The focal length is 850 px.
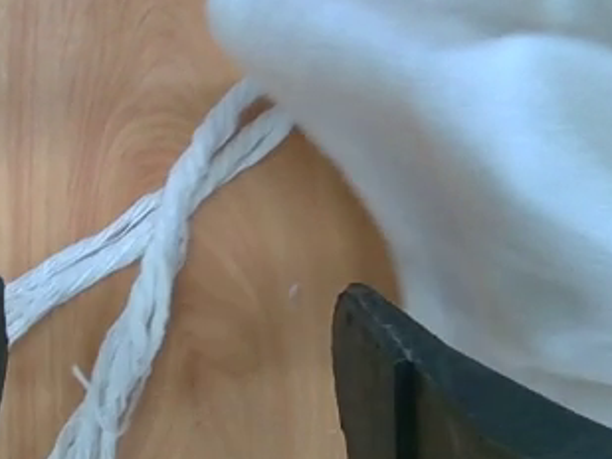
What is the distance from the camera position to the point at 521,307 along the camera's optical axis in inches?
4.88

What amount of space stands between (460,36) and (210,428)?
0.131m

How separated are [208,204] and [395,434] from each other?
0.120 metres

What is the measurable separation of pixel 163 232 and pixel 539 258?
0.113 m

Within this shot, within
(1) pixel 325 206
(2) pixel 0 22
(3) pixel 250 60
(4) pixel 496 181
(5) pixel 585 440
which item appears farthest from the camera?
(1) pixel 325 206

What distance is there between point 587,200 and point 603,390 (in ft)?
0.104

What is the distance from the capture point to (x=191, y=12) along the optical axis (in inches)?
8.29

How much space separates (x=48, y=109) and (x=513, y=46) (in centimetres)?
12.1

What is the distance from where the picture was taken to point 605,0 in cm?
12.0

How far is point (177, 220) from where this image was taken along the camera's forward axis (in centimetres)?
20.8

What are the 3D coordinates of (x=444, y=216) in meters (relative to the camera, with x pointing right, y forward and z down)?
(0.020, 0.130, -0.002)

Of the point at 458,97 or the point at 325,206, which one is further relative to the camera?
the point at 325,206

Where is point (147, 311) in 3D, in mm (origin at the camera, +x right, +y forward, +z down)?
(-40, 209, 20)

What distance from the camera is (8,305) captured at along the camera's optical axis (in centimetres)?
19.7

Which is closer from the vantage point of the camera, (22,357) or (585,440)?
(585,440)

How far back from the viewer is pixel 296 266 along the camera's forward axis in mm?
224

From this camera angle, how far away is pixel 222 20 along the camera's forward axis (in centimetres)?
13.5

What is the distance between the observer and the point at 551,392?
5.33 inches

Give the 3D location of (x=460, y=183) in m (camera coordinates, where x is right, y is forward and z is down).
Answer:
(0.021, 0.119, -0.007)

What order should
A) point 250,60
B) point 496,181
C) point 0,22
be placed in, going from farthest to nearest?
1. point 0,22
2. point 250,60
3. point 496,181

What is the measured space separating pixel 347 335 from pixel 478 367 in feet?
0.111

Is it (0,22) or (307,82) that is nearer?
(307,82)

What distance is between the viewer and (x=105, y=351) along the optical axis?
20.8cm
